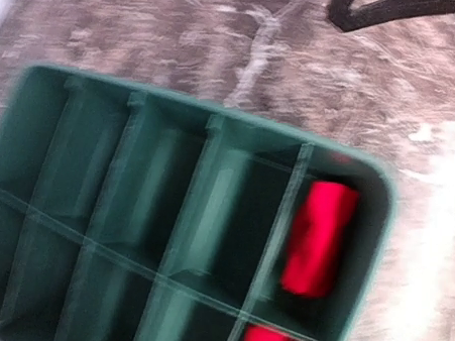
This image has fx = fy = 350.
Tell me how long the red fabric near x=325, y=214 is, end to end.
8.2cm

Taking depth into account, what's the distance between the red fabric near x=325, y=214 and the green tray near x=136, y=205?
15.4cm

Seen from the camera, which is farther off, the red fabric near x=325, y=214 or the green tray near x=136, y=205?
the green tray

